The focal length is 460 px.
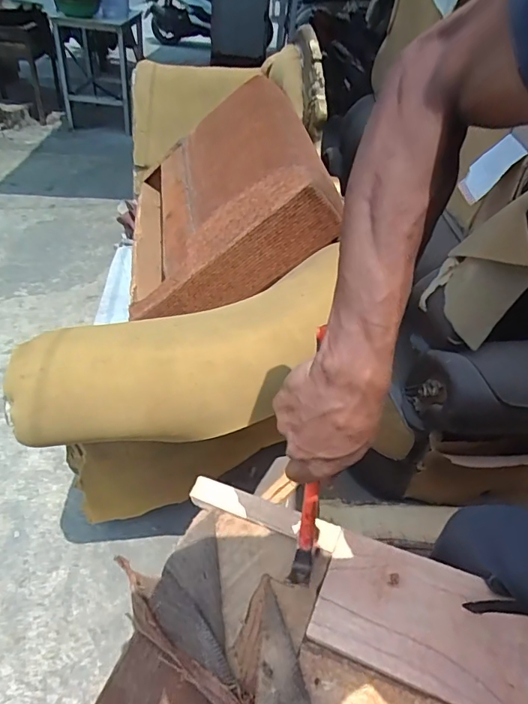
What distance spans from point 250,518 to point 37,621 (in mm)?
747

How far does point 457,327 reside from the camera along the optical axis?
92.5 cm

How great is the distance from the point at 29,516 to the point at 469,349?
3.633 ft

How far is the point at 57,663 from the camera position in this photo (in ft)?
3.160

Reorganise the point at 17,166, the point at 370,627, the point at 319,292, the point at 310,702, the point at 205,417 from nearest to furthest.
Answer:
the point at 310,702 → the point at 370,627 → the point at 205,417 → the point at 319,292 → the point at 17,166

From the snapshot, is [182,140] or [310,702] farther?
[182,140]

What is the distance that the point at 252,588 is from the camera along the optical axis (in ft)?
1.638

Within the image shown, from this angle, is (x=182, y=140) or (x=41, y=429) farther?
(x=182, y=140)

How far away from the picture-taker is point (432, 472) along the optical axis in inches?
51.52

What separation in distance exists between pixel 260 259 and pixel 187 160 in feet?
1.973

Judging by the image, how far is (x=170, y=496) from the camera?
111.3 centimetres

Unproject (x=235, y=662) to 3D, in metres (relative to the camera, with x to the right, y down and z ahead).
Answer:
(-0.027, 0.290, 0.448)

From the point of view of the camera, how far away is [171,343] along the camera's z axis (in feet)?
2.392

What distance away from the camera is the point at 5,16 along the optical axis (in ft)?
7.038

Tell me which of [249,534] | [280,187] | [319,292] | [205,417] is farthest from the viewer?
[280,187]

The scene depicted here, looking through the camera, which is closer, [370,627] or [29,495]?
[370,627]

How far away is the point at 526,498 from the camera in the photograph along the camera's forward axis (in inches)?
51.77

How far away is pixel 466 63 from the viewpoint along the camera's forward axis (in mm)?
286

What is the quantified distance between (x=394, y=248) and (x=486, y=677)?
38.6cm

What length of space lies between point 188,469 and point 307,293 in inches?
20.84

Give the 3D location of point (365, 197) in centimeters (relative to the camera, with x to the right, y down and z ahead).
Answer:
(7.7, -11.7, 34.6)

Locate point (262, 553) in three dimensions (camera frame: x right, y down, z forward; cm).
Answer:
(-0.3, 22.3, 52.6)

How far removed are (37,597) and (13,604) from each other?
0.156 feet
